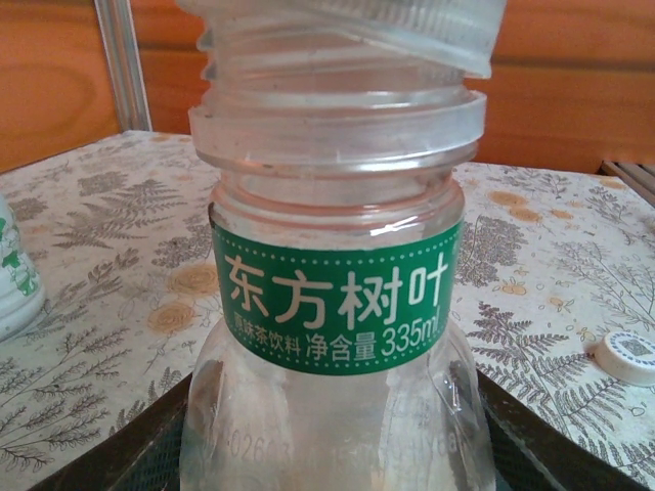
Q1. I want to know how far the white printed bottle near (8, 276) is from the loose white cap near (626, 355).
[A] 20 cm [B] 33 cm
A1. B

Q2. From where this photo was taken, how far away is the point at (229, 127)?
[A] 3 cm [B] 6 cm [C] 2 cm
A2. B

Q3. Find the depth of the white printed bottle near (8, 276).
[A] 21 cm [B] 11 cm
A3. A

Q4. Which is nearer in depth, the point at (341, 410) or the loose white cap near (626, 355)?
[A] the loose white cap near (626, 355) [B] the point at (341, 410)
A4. B

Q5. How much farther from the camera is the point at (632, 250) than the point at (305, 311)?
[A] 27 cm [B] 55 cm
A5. A

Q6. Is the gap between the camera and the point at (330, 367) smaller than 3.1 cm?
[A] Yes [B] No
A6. B

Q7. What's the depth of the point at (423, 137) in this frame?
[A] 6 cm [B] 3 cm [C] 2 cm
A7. A

